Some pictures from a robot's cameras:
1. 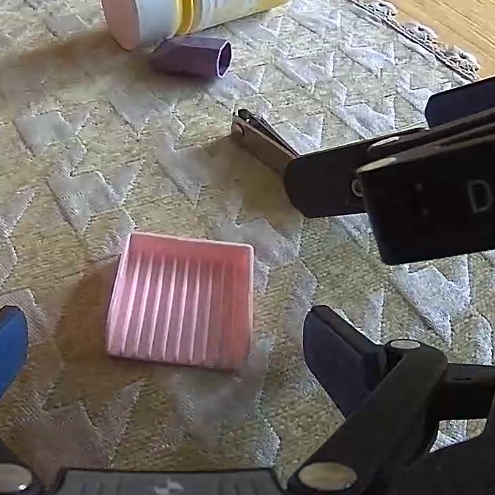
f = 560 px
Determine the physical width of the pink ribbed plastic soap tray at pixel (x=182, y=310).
Approximately 0.04 m
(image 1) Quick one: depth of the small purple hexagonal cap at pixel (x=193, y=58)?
Approximately 0.26 m
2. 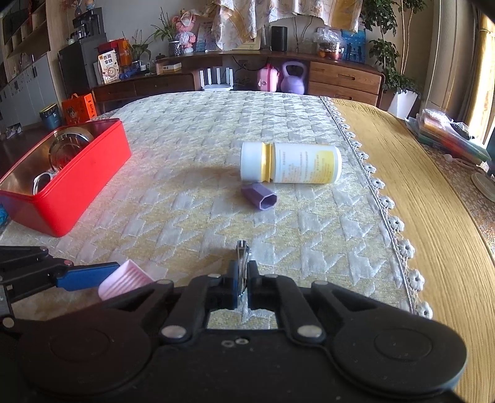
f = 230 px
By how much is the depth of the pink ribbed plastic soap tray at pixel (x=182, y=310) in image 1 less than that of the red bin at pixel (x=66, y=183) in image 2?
0.03 m
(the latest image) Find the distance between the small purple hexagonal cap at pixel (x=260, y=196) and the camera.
Approximately 0.22 m
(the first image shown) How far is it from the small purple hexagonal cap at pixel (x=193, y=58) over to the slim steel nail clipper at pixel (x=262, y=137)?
Approximately 0.06 m
